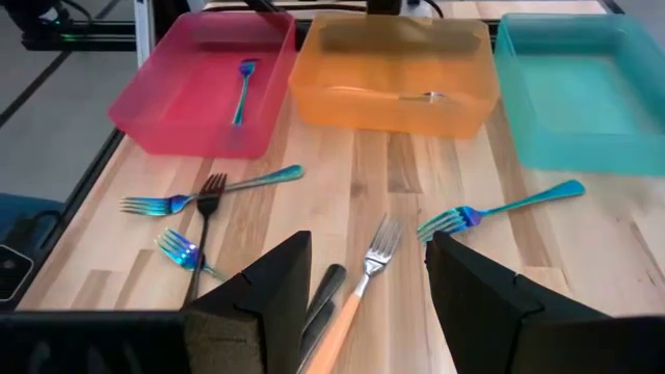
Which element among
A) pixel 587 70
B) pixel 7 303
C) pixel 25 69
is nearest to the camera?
pixel 7 303

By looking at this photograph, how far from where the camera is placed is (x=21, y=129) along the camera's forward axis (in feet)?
5.775

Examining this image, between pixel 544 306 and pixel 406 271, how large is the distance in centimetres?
28.2

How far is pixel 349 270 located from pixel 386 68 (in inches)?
13.67

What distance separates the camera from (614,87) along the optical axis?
0.486 metres

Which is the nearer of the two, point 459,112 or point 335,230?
point 335,230

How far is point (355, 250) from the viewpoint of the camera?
0.350m

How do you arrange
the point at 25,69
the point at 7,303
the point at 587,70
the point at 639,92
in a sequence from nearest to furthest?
the point at 7,303 → the point at 639,92 → the point at 587,70 → the point at 25,69

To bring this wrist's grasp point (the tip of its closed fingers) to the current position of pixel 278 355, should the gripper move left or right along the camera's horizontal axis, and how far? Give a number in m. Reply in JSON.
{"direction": "left", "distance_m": 0.023}

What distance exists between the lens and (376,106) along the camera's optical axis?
1.384ft

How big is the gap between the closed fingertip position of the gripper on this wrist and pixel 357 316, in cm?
22.5

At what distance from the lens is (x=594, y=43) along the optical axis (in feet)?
1.713

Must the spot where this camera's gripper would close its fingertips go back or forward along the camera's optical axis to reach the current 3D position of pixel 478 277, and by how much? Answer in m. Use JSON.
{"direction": "back", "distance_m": 0.037}

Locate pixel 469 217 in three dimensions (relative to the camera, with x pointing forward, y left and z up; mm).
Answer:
(343, -136, -30)

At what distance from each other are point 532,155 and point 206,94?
0.460 metres

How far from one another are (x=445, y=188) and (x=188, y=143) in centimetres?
31.7

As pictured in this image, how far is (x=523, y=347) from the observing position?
0.189ft

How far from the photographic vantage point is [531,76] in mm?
512

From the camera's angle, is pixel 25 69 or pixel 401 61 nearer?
pixel 401 61

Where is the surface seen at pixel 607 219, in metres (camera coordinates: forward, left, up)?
(0.359, -0.293, -0.034)

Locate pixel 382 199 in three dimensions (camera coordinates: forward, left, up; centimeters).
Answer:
(38.6, -5.4, -1.3)

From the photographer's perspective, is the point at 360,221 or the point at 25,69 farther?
the point at 25,69

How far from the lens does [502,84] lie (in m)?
0.486

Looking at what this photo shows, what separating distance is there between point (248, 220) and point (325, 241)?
9.1 centimetres

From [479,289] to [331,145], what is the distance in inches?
14.92

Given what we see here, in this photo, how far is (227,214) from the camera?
38.3 centimetres

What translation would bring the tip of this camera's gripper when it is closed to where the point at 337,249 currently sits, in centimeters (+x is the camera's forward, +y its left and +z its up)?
(24.2, 0.9, -4.5)
